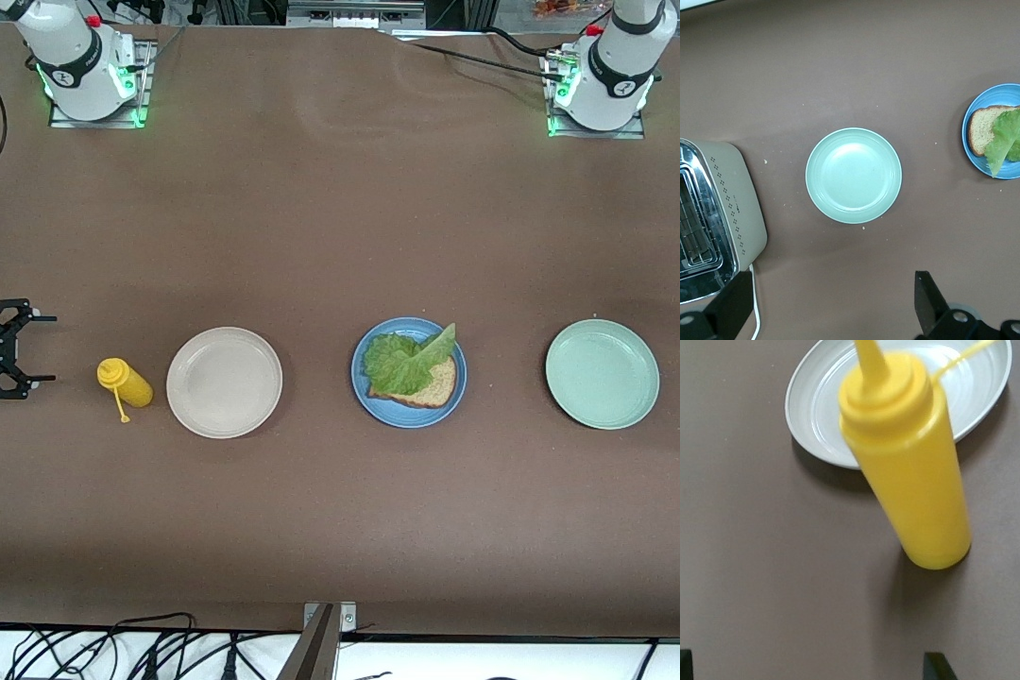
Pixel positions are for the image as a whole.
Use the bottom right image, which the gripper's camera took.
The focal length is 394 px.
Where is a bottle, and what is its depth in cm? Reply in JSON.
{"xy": [911, 466], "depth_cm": 17.0}
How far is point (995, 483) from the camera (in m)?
0.287
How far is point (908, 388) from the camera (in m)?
0.152
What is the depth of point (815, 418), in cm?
36.9
